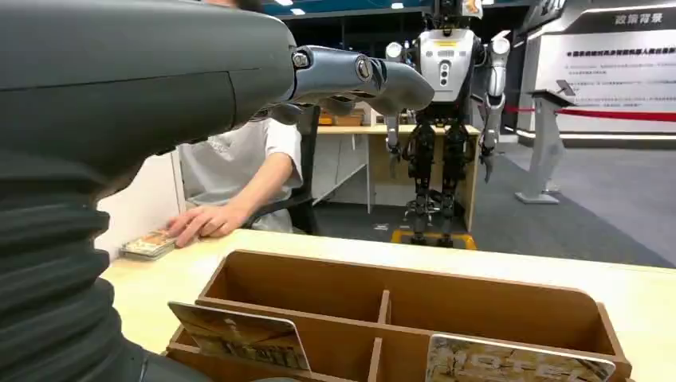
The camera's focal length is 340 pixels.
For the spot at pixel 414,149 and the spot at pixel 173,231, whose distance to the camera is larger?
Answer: the spot at pixel 414,149
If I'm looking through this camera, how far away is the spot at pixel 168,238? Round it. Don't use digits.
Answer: twenty-one inches
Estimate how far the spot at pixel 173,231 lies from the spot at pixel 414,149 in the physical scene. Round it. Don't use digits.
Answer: fifty-eight inches
